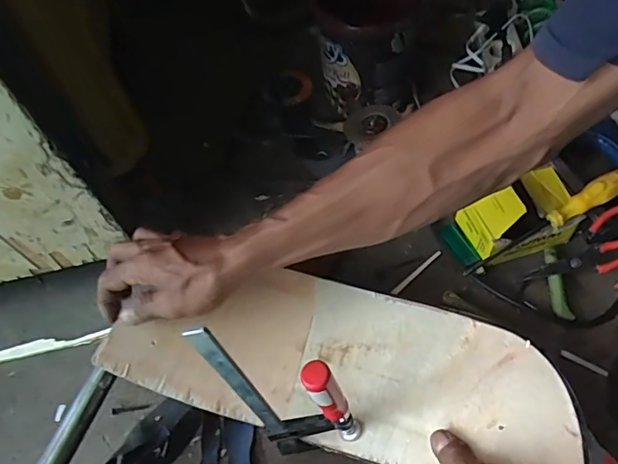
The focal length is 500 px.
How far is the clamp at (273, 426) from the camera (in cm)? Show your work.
Opposite edges: (183, 332), (359, 436)
Physical size ≈ 15.8 cm
Size in the image = √((359 − 183)² + (436 − 332)²) = 204 px
Distance from the camera = focal length × physical size / size in the image = 500 × 15.8 / 204 = 38.7 cm
